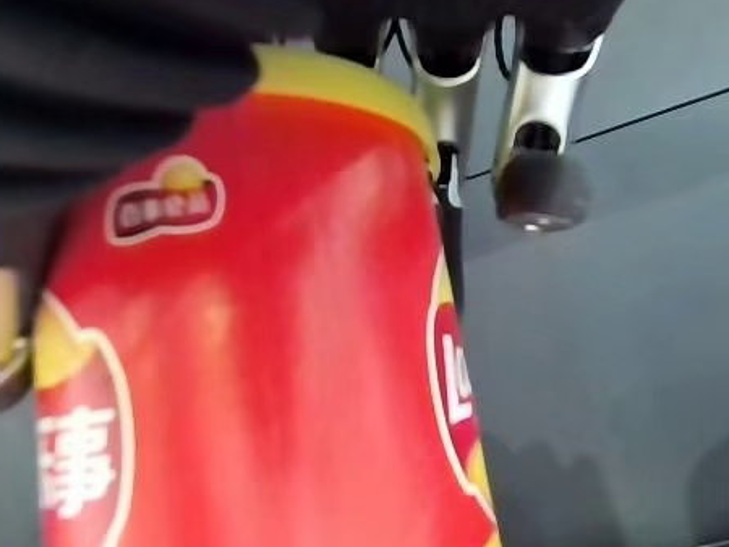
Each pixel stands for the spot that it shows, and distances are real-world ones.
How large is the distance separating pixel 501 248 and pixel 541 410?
103 millimetres

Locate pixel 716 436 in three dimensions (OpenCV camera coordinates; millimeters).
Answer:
(206, 95, 289)

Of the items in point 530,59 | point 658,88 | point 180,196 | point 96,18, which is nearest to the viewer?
point 96,18

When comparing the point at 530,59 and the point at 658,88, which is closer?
the point at 530,59

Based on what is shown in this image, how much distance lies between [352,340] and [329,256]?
12 millimetres

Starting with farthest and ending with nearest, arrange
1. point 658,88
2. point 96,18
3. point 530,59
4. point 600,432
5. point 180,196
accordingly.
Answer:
point 600,432 → point 658,88 → point 530,59 → point 180,196 → point 96,18

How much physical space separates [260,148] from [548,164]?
0.222 ft

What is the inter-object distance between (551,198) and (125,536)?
9.6 centimetres

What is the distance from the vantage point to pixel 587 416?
1.000 ft

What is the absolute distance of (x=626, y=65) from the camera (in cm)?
28.6

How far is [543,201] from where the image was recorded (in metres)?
0.109

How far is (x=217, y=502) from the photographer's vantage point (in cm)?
6.2

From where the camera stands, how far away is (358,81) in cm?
7.8

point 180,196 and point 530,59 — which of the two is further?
point 530,59

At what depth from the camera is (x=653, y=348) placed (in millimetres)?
294

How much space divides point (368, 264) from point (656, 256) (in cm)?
27.7

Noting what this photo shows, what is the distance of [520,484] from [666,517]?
0.086 m

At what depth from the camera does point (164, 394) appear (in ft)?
0.213

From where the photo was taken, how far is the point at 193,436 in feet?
0.208

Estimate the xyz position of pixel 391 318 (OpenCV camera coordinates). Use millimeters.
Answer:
(4, 6, 71)

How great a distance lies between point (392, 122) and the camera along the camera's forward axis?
80 mm

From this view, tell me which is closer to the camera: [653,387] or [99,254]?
[99,254]

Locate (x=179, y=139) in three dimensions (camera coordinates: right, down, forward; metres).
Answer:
(-0.023, -0.017, 0.066)
